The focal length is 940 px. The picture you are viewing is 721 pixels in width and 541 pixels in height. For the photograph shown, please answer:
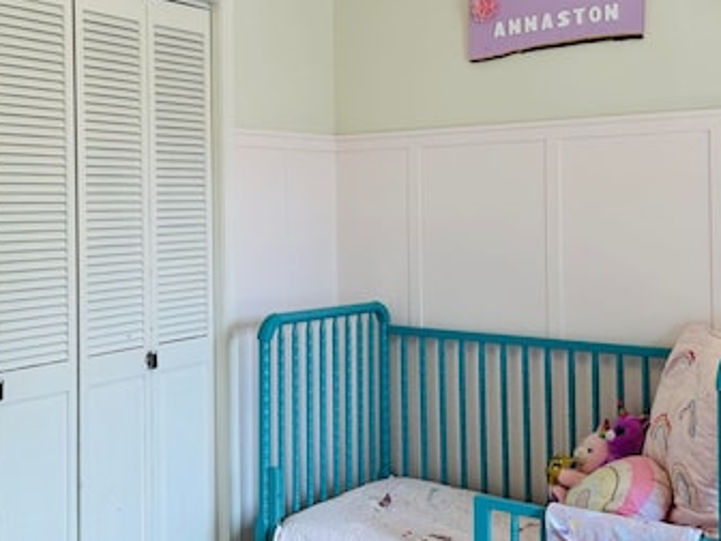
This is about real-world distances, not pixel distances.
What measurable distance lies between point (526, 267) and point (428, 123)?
64 centimetres

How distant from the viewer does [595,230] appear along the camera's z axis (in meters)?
3.15

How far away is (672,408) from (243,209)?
58.5 inches

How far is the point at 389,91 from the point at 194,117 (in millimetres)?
841

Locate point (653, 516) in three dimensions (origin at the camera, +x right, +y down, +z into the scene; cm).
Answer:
(73, 61, 250)

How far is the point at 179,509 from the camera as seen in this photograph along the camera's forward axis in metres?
3.09

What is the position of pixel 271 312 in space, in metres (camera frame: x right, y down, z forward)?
(-0.32, 0.15, 3.39)

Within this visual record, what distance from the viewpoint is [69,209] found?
8.72 feet

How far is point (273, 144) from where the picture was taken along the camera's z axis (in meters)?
3.37

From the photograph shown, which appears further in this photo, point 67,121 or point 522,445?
point 522,445

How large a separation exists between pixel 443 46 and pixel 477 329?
103cm

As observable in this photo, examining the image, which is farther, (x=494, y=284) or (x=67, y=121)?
(x=494, y=284)

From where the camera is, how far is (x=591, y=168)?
3146mm

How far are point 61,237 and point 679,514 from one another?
1.81 meters

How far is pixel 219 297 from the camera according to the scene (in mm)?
3185

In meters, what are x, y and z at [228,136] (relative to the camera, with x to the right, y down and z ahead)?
(-0.45, -0.46, 3.16)

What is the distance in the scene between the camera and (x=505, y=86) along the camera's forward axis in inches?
130

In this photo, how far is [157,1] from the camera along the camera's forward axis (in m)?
2.91

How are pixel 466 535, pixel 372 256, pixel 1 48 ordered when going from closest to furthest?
pixel 1 48
pixel 466 535
pixel 372 256

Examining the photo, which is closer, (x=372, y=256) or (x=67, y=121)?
(x=67, y=121)

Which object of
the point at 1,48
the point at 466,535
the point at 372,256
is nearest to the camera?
the point at 1,48

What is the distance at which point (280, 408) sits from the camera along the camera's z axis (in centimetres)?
313

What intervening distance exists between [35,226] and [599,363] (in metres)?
1.82
